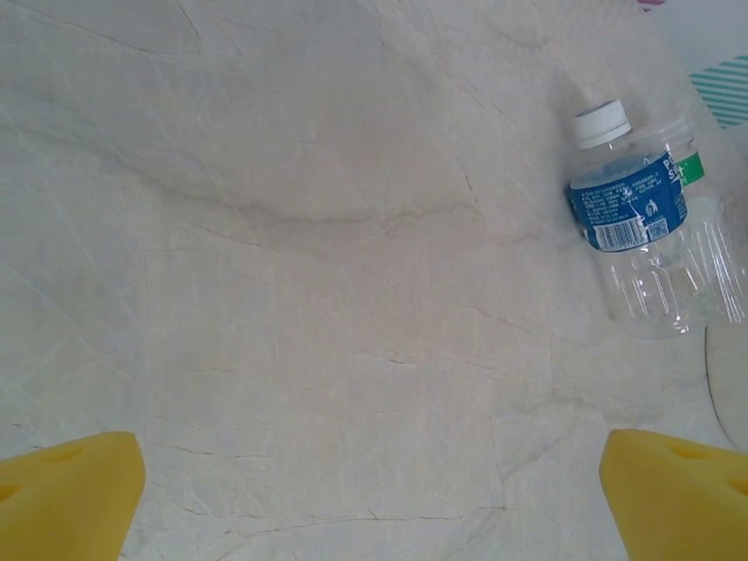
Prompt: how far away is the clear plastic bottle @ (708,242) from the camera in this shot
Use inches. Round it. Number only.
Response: 14

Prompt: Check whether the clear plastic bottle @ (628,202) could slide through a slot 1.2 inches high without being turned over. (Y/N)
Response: N

